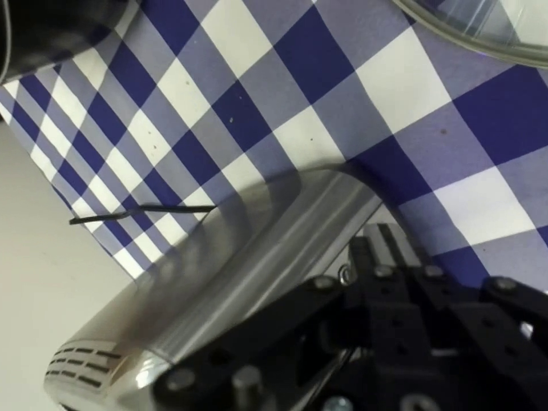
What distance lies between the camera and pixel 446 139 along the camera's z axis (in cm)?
23.2

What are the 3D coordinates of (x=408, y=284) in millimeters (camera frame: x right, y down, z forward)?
(41, 24, 126)

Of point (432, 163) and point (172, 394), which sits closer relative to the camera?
point (172, 394)

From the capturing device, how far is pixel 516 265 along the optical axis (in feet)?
0.817

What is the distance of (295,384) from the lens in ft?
0.344

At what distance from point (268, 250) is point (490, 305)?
5.28 inches

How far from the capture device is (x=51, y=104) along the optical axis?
0.488m

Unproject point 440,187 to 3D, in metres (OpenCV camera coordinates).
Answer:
(0.102, -0.011, 0.251)

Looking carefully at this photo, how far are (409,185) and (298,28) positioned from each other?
0.119 m

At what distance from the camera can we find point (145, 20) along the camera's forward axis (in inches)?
12.79

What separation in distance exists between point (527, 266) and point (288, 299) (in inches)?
7.89

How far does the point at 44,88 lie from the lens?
47.5 centimetres

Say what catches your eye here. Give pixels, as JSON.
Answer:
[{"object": "black cord", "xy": [167, 209]}]

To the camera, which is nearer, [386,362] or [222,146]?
[386,362]

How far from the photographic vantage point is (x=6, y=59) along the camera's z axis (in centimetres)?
25.2

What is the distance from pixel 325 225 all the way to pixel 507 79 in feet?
0.386

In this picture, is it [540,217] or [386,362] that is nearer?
[386,362]

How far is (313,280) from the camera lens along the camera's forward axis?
12.0cm
